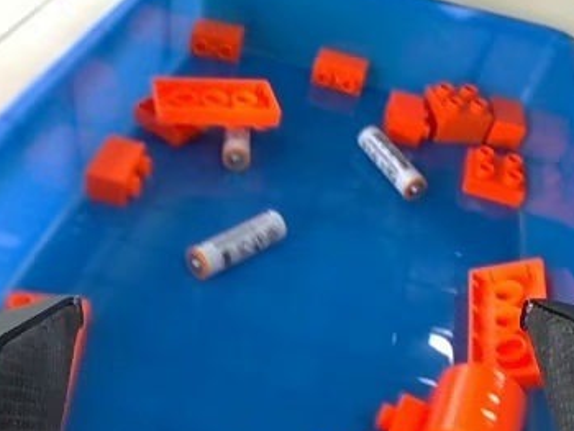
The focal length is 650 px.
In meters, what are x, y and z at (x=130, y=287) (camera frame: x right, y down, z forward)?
(-0.061, 0.028, 0.249)

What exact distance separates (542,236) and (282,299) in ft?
0.395

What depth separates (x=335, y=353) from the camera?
0.244m

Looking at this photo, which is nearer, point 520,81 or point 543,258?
point 543,258

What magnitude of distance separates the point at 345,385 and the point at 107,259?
0.106m

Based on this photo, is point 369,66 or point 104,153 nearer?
point 104,153

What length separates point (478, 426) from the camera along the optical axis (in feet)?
0.637

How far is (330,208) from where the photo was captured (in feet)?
1.002

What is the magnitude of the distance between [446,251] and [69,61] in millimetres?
182

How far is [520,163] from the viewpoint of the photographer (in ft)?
1.107

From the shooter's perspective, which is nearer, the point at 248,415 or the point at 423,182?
the point at 248,415

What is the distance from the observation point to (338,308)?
0.261 meters

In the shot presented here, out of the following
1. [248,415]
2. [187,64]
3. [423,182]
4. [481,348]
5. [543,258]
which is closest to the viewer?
[248,415]

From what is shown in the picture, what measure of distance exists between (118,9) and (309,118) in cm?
11.3

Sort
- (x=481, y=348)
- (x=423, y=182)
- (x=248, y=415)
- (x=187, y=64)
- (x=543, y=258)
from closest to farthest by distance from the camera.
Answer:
1. (x=248, y=415)
2. (x=481, y=348)
3. (x=543, y=258)
4. (x=423, y=182)
5. (x=187, y=64)

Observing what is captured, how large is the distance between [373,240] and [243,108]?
0.281ft

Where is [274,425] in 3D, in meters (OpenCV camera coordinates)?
(-0.004, 0.072, 0.216)

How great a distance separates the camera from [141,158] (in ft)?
0.946

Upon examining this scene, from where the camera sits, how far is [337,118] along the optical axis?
361 millimetres

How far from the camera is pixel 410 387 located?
0.782 feet

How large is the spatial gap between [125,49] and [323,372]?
0.577ft

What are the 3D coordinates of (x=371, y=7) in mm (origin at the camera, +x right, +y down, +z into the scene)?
(47, -116, 375)

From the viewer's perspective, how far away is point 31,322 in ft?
0.262
